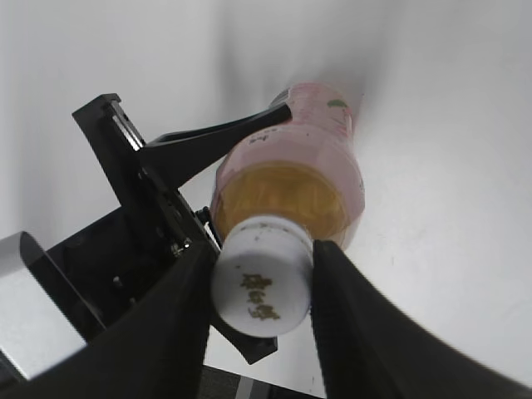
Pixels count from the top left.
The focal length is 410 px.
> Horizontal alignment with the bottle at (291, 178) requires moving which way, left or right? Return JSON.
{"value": "right"}
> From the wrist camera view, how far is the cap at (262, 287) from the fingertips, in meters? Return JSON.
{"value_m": 0.011}
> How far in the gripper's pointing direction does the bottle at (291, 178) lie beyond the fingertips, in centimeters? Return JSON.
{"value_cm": 3.0}
